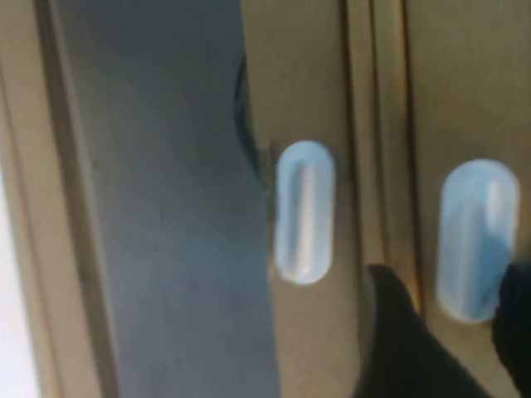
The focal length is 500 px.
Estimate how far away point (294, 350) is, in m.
0.146
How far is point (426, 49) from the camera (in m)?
0.115
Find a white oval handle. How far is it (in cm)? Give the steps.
Location: (304, 167)
Endpoints: (303, 284), (306, 141)
Size in pixels = sqrt((306 - 303)^2 + (284 - 141)^2) = 143 px
Physical size: about 3.9 cm
Distance = focal length * physical size / size in pixels = 500 * 3.9 / 143 = 13.6 cm
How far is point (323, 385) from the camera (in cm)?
14.3
